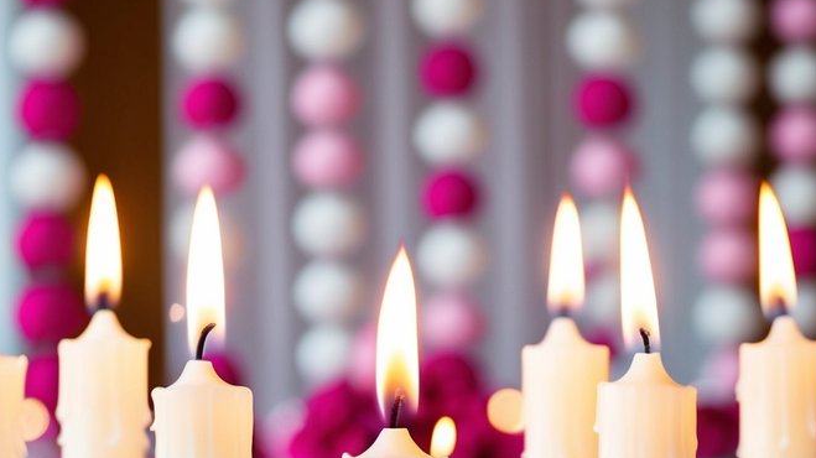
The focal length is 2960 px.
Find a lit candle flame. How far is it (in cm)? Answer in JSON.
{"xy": [206, 272], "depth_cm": 89.6}
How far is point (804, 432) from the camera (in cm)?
96.2
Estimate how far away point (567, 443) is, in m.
1.02
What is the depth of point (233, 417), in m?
0.85
